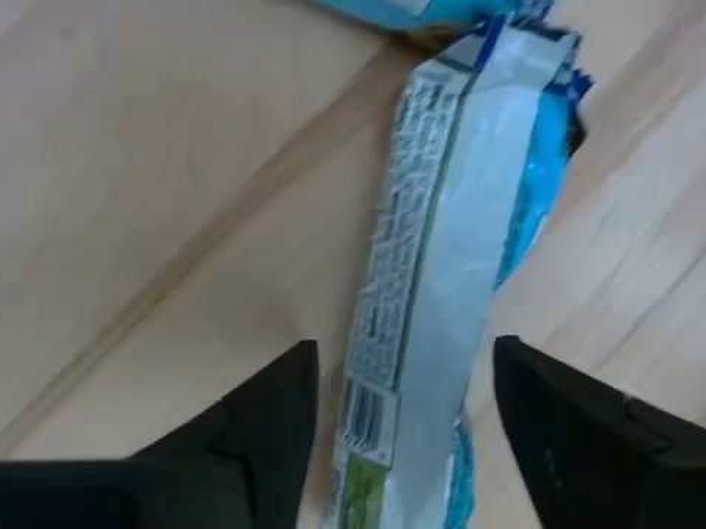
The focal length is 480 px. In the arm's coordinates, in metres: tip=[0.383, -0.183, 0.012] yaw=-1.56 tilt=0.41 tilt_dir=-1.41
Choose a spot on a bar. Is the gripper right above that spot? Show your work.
Bar: pixel (450, 279)
Spot straight below the gripper: (402, 352)
Gap right in the image ≈ 0.004 m
Gap up in the image ≈ 0.021 m
Image right, in the arm's axes = (cos(yaw), sin(yaw)) = (cos(-1.56), sin(-1.56)) = (0.011, -1.000)
Image up, in the arm's axes = (-sin(yaw), cos(yaw)) = (1.000, 0.011)
Move = gap right * image right + gap up * image up = 0.004 * (0.011, -1.000) + 0.021 * (1.000, 0.011) = (0.021, -0.004) m
New position = tip + move = (0.383, -0.183) + (0.021, -0.004) = (0.404, -0.187) m
Length of the move = sqrt(0.021^2 + (-0.004)^2) = 0.021 m
Lined up (within 0.02 m)? 0.021 >= 0.02, so no
